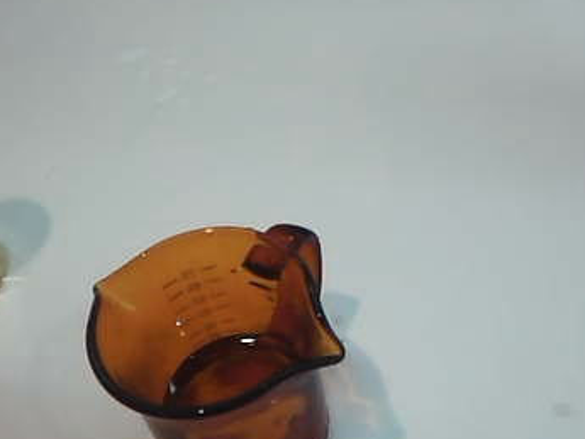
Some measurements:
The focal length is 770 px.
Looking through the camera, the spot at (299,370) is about 7.0 inches away.
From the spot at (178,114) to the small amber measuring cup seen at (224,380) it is 6.3 inches.
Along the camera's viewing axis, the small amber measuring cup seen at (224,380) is 9.1 inches out.
